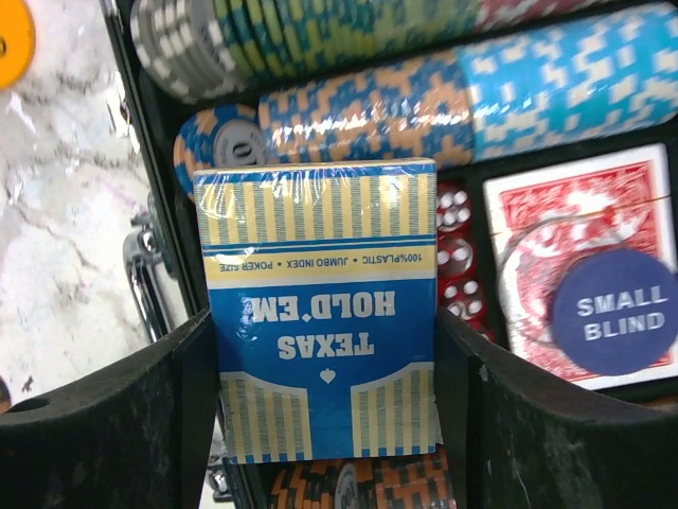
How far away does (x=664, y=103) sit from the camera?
144 mm

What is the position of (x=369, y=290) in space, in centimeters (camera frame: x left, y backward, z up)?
(-0.8, -12.8, -1.0)

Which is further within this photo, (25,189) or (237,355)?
(25,189)

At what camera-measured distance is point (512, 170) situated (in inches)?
6.59

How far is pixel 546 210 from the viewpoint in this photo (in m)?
0.169

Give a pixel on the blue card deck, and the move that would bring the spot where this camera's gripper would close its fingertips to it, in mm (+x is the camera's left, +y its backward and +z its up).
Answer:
[319, 308], offset (3, 20, 5)

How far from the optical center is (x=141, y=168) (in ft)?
0.666

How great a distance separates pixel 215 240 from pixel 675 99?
0.488 feet

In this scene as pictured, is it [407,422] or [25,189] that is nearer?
[407,422]

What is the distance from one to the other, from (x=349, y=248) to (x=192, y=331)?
4.6cm

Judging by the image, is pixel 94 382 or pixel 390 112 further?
pixel 390 112

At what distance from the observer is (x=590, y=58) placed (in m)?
0.140

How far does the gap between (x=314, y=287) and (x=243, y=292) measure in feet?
0.065

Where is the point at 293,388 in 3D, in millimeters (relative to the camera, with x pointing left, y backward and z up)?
(13, -135, -39)

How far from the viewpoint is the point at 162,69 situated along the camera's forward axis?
15.3 cm

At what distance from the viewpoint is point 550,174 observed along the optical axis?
16.7 centimetres

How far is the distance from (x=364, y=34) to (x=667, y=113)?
10.3cm

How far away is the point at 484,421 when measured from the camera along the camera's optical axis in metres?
0.088
